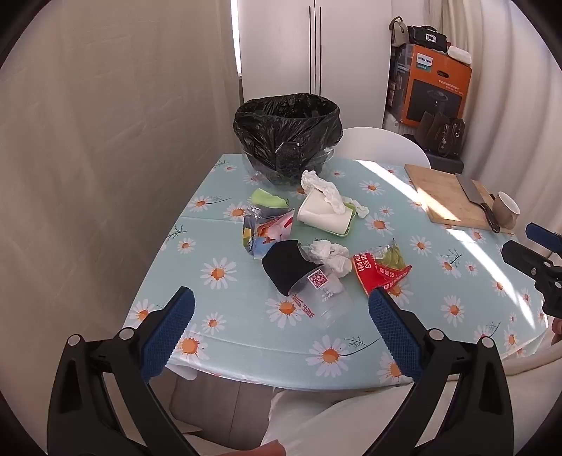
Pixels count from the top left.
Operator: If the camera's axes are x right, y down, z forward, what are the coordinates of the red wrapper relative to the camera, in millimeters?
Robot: (153, 77, 326)
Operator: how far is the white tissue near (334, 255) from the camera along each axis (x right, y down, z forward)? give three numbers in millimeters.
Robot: (87, 44, 338)
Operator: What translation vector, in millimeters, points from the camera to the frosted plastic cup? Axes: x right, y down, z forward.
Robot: (48, 82, 258)
